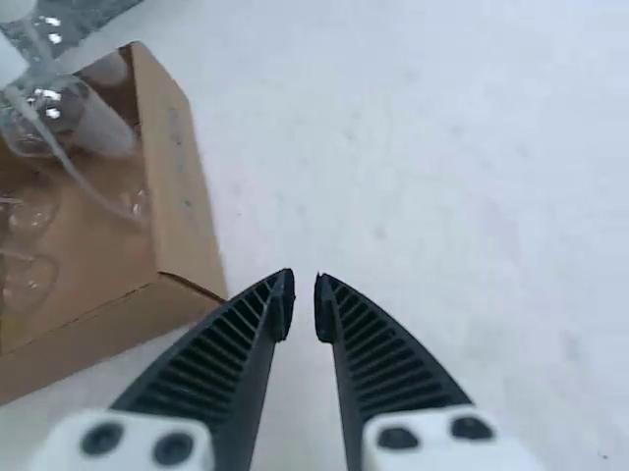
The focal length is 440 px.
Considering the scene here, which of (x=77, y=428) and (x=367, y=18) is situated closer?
(x=77, y=428)

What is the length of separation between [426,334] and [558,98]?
0.465 feet

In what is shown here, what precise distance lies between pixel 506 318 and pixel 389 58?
0.174 metres

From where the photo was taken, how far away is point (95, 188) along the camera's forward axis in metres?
0.320

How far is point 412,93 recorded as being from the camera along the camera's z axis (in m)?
0.260

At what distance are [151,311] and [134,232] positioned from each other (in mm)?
100

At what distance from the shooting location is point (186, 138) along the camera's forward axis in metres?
0.282

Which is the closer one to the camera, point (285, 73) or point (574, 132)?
point (574, 132)

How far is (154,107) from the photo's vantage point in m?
0.252

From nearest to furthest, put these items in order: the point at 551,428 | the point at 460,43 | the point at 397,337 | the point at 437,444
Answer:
the point at 437,444 → the point at 397,337 → the point at 551,428 → the point at 460,43

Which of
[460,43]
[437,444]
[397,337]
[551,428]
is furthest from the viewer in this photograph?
[460,43]

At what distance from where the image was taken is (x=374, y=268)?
0.222m

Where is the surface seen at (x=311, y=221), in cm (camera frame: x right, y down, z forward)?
(-0.6, -0.8, 24.6)

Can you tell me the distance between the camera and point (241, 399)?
3.78 inches

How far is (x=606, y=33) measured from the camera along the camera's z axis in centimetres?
23.7

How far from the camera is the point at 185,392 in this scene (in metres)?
0.088

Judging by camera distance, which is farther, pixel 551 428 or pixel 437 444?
pixel 551 428

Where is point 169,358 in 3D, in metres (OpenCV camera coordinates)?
(-0.033, 0.027, 0.097)

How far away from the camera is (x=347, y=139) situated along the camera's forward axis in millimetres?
262

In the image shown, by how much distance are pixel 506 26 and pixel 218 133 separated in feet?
0.623

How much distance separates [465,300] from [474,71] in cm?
13.5

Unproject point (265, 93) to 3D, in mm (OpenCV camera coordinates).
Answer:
(-39, -97, 302)

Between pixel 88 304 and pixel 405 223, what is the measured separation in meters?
0.203
